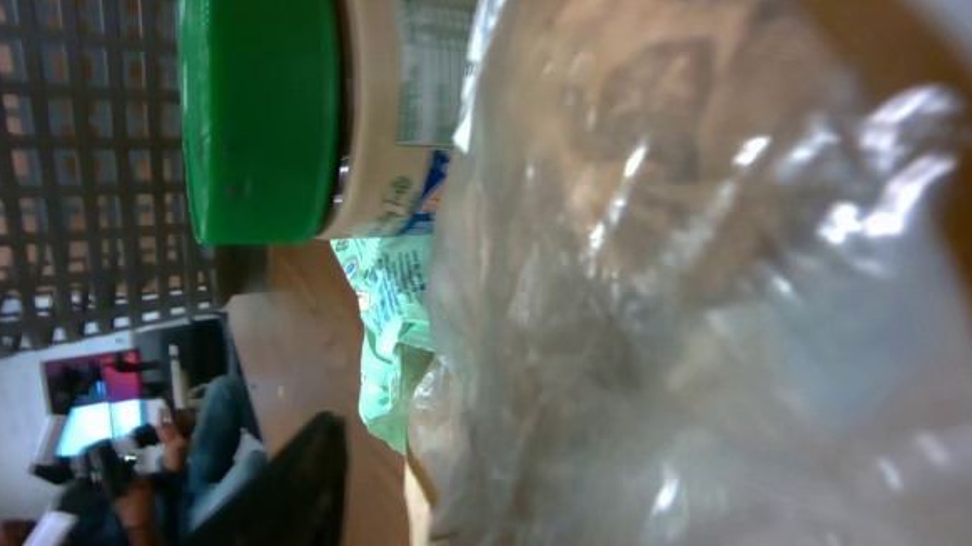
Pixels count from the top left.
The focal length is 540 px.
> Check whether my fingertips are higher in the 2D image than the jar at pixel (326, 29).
No.
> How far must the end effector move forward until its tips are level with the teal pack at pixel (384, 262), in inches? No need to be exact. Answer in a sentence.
Along where the gripper points, the separation between its tips and the teal pack at pixel (384, 262) is 3in.
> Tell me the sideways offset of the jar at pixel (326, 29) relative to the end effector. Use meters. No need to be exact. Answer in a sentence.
The lateral move that lines the hand up with the jar at pixel (326, 29) is 0.03m left.
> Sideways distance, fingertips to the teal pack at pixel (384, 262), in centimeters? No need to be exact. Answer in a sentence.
Relative to the jaws, the side-to-side position of the teal pack at pixel (384, 262) is 3cm left.
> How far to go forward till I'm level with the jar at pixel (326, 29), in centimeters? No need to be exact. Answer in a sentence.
Moving straight along its axis, the tool tip reaches the level of the jar at pixel (326, 29) after 4cm.
